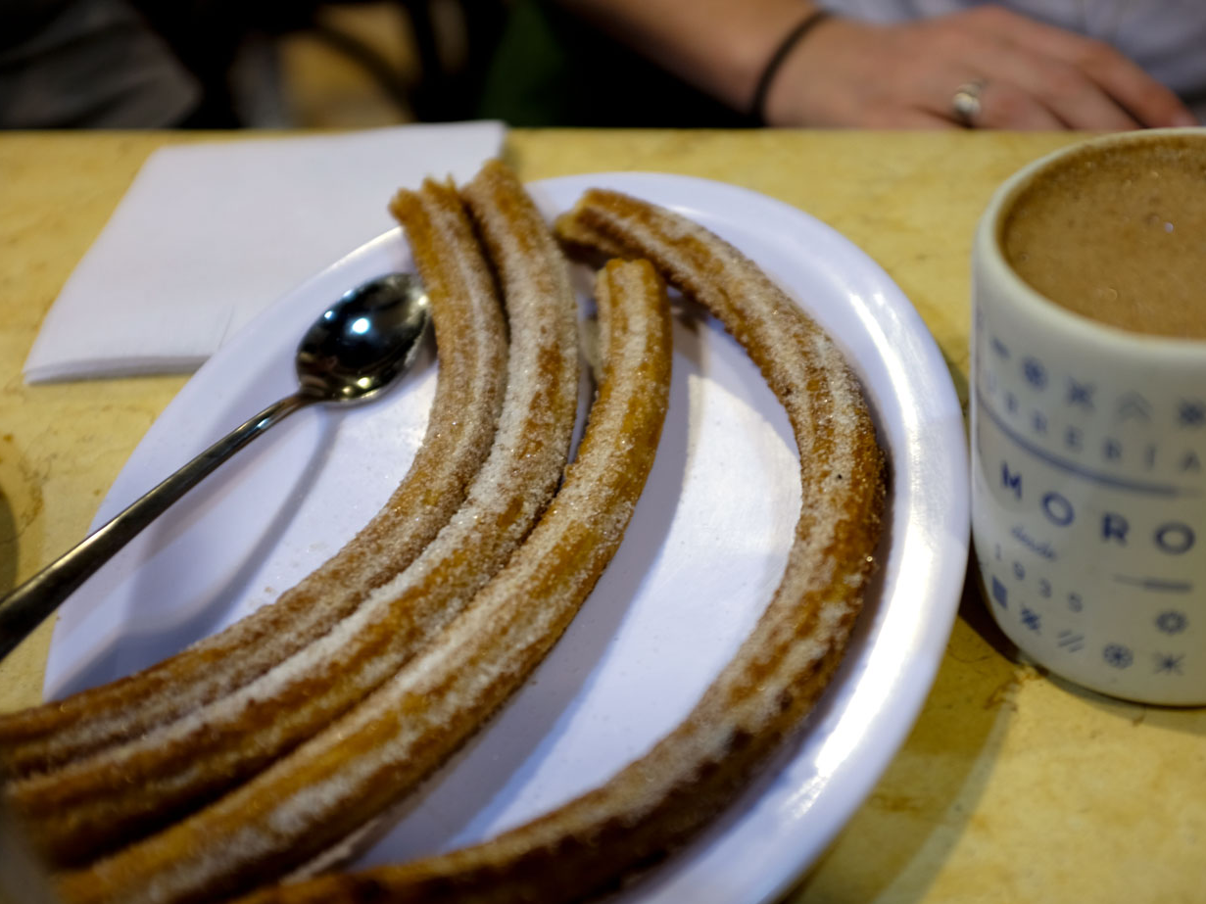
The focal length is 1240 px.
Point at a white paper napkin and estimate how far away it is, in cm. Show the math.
Pixel: (230, 240)
Opposite edges: (24, 367), (494, 122)
Apparent span = √((494 - 24)² + (367 - 122)²) = 530 px
Real span ≈ 15.5 cm
Depth = focal length × real span / apparent span = 1240 × 15.5 / 530 = 36.3 cm
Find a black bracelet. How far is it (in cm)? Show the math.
Pixel: (778, 60)
Opposite edges: (747, 113), (814, 11)
Apparent span = √((814 - 747)² + (113 - 11)²) = 122 px
Real span ≈ 4.1 cm
Depth = focal length × real span / apparent span = 1240 × 4.1 / 122 = 41.7 cm
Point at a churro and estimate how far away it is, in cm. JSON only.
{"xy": [679, 762], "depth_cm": 21.0}
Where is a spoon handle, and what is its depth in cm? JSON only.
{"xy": [81, 561], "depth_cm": 24.9}
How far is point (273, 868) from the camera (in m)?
0.213
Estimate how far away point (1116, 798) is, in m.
0.222
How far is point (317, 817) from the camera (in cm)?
21.4
